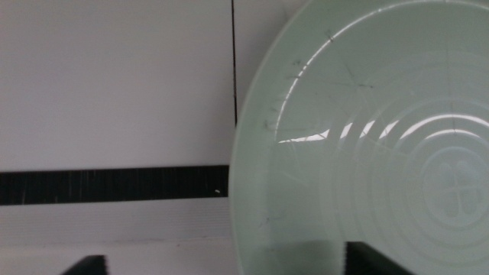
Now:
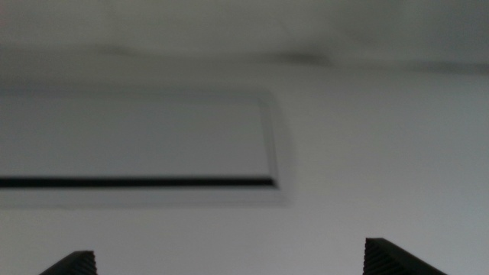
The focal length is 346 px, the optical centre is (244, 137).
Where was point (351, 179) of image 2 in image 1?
[432, 194]
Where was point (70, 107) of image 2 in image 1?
out of view
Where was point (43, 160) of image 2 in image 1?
out of view
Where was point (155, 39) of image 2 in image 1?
out of view
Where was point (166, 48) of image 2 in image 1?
out of view
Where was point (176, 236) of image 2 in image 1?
out of view
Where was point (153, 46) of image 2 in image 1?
out of view
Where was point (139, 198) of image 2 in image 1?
out of view
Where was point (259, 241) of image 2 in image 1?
out of view
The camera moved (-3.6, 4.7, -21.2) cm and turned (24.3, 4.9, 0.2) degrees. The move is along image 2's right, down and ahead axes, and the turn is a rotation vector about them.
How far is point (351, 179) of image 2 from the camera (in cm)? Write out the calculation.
In image 1: (432, 194)
Lens distortion: small
Corrected for the turn = (432, 194) rotated by (-24.3, -4.9, -0.2) degrees = (425, 359)
Shift in y = 359 - 179 = 180 px
Pixels from centre = 359 - 137 = 222 px
Depth = (focal length · move down - pixels from centre · move ahead) / shift = (346 · 4.7 - 222 · (-21.2)) / 180 = (1626.2 - (-4706.4)) / 180 = 6332.6 / 180 = 35.2 cm
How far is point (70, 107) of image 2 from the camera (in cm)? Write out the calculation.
In image 1: out of view, so can't triangulate
Depth ≈ 35.4 cm
